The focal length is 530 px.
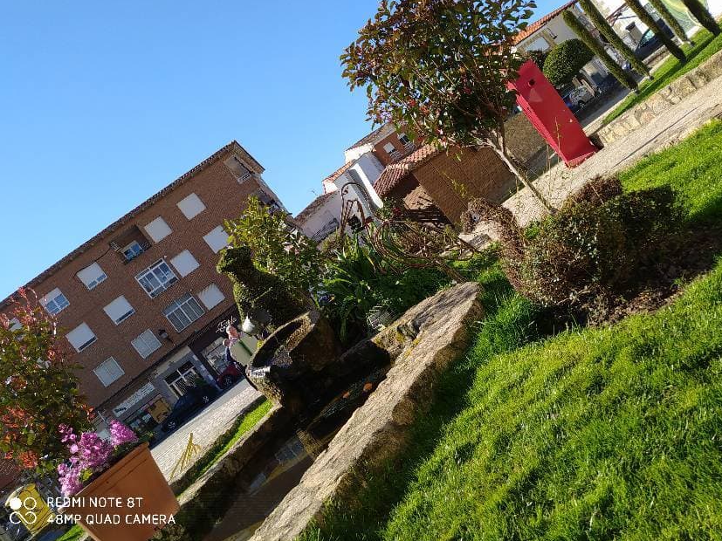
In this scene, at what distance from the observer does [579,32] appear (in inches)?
872

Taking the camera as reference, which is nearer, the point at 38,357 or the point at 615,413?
the point at 615,413

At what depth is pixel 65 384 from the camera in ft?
31.2

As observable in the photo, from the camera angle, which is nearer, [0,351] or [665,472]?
[665,472]

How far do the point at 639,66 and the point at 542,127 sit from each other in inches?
488

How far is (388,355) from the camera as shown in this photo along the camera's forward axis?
659cm

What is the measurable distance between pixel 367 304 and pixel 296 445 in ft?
9.46

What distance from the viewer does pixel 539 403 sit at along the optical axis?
9.91ft

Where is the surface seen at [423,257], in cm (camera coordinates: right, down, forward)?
(79, -16, 667)

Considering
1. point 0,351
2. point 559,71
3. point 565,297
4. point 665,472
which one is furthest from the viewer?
point 559,71

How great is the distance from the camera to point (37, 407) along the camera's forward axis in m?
8.93

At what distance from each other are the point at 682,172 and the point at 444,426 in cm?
400

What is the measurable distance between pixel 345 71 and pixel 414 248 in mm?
2411

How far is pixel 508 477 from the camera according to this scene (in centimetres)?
259

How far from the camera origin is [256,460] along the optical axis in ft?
19.6

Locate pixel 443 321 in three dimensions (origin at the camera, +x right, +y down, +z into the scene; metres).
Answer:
(0.84, 0.52, 5.34)

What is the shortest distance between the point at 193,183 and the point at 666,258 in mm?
35502

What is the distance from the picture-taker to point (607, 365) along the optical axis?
295 centimetres

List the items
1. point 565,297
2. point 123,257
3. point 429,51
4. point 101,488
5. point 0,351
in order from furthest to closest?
point 123,257 → point 0,351 → point 429,51 → point 101,488 → point 565,297

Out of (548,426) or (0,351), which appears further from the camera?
(0,351)

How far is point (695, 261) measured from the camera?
3569 mm

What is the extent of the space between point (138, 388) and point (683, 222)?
3518 cm

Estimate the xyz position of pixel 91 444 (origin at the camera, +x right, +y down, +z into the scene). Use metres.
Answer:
(-2.67, 1.72, 5.26)
